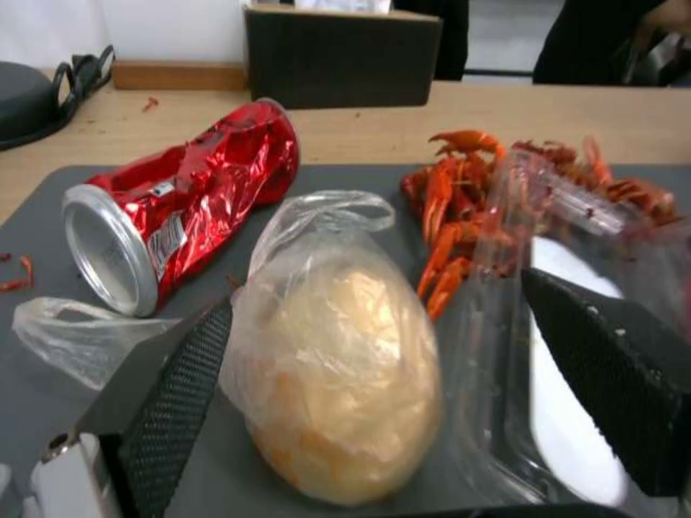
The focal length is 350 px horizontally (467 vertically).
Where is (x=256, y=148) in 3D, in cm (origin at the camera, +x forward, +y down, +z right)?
(22.6, -5.6, -5.7)

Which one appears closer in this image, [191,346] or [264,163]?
[191,346]

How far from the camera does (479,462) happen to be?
146mm

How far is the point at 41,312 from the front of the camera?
177mm

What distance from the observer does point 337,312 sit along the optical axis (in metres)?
0.119

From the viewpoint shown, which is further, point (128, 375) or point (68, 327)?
point (68, 327)

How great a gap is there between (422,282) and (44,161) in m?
0.324

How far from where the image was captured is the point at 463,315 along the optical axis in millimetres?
201

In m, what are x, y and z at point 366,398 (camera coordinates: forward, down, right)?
(0.112, 0.033, 0.007)

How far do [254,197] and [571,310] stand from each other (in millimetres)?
187

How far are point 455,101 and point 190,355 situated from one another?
1.572ft

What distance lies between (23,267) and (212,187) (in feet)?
0.396

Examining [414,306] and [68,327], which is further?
[68,327]

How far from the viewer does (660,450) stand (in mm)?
67

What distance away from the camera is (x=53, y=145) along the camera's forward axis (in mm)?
314

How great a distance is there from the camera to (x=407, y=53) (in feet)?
1.384

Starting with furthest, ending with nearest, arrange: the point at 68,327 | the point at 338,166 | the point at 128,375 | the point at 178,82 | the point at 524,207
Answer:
the point at 178,82
the point at 338,166
the point at 524,207
the point at 68,327
the point at 128,375

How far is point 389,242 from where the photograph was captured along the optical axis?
0.246 m

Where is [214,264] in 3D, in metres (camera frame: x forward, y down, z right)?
(0.219, 0.001, -0.082)

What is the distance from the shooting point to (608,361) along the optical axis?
80mm

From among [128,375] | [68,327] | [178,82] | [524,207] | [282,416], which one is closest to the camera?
[128,375]

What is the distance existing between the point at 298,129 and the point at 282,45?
72 millimetres

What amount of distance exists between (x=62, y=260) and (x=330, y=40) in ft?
0.992
